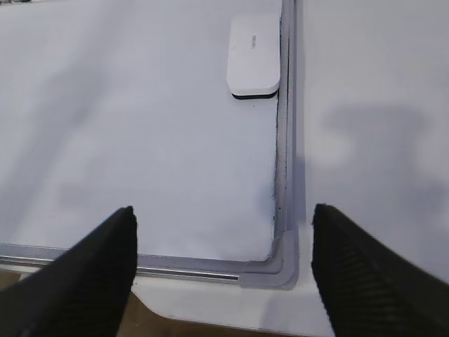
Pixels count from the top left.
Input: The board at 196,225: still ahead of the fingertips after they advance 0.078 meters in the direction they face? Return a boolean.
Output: True
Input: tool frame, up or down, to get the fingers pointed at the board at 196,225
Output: down
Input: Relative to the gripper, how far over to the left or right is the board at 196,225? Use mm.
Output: left by 23
